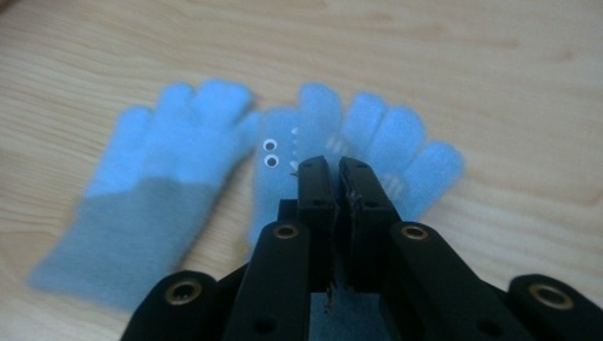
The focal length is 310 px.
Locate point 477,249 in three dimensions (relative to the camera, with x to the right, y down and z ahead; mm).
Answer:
(83, 37, 145)

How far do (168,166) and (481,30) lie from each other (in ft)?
0.727

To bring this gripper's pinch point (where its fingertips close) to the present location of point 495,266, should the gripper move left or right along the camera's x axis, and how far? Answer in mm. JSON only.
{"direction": "right", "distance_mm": 81}

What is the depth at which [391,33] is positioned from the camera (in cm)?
21.4

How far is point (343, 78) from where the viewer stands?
7.69 inches

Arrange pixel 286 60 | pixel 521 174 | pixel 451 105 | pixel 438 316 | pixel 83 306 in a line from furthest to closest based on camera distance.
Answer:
pixel 286 60 → pixel 451 105 → pixel 521 174 → pixel 83 306 → pixel 438 316

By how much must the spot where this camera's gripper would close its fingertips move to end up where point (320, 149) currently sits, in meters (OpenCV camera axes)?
(0.001, -0.017, 0.045)

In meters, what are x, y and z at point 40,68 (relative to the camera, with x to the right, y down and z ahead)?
(-0.175, -0.068, 0.207)

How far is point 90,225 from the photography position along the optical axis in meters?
0.140

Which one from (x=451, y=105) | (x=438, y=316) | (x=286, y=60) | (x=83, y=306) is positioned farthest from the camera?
(x=286, y=60)

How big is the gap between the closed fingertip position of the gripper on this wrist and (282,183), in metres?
0.041

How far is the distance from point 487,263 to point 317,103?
0.116 metres

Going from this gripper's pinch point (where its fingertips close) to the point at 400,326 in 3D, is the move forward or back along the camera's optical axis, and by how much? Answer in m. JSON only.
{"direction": "back", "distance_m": 0.046}

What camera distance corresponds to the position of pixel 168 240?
0.451ft

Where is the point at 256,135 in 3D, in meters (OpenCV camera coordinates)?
(-0.024, -0.019, 0.171)

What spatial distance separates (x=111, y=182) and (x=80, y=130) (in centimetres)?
5.4

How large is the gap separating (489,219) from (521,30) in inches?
5.82

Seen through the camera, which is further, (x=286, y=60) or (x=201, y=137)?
(x=286, y=60)

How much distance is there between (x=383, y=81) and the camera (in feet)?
0.634

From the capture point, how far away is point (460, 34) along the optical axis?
211mm

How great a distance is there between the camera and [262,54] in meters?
0.207

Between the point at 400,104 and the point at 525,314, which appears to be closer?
the point at 525,314

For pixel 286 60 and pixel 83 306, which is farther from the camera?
pixel 286 60

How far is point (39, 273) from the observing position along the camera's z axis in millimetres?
128

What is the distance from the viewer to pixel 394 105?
0.185 meters

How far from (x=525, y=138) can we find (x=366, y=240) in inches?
5.87

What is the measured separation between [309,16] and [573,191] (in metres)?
0.193
